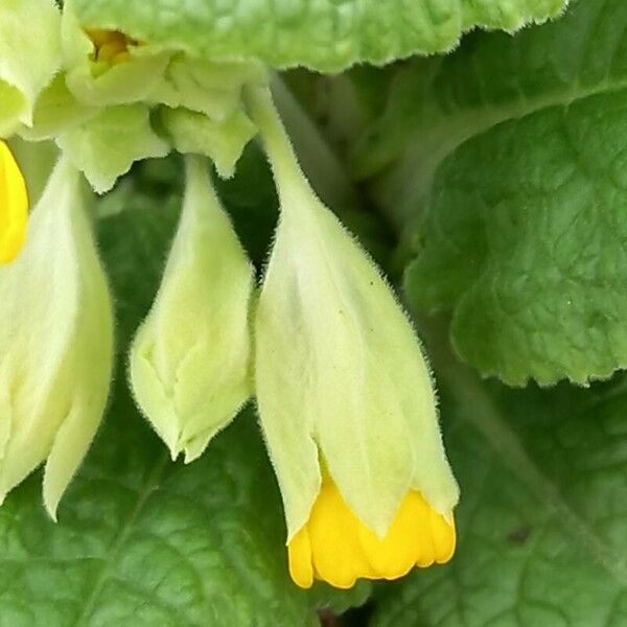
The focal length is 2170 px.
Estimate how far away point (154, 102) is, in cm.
9.5
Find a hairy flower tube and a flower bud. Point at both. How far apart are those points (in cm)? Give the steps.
Hairy flower tube: pixel (345, 398), depth ~ 9.3 cm
Flower bud: pixel (195, 327), depth ~ 9.4 cm
Difference in the image plane ~ 0.7 cm
Depth difference = 9.4 - 9.3 = 0.1 cm
Total distance = sqrt(difference in the image plane**2 + depth difference**2) = sqrt(0.7**2 + 0.1**2) = 0.7 cm
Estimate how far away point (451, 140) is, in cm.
11.4
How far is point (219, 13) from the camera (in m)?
0.082
